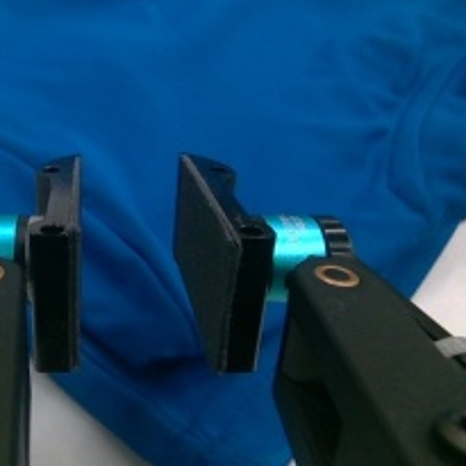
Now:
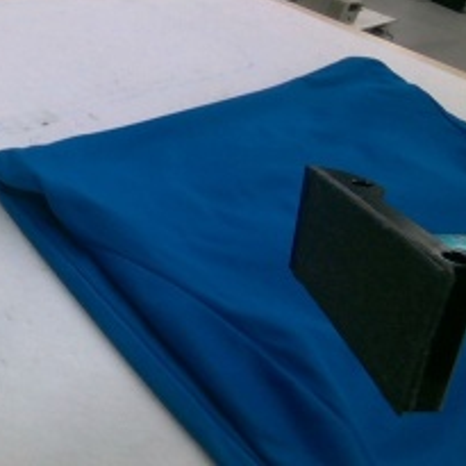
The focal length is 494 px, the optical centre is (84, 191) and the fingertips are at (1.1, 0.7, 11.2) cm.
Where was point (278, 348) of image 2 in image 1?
[109, 226]
